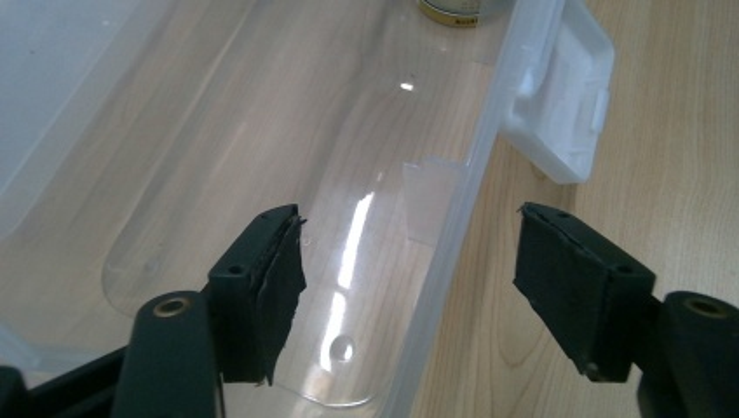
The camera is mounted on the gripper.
[request] Looking at this photo, what's the depth of pixel <569, 310>?
[reply] It's 8.0 cm away.
[request] For this image, determine the depth of pixel <480, 28>.
[reply] 24.4 cm from the camera.
[request] Pixel <135, 242> — depth?
[reply] 22.9 cm, roughly.
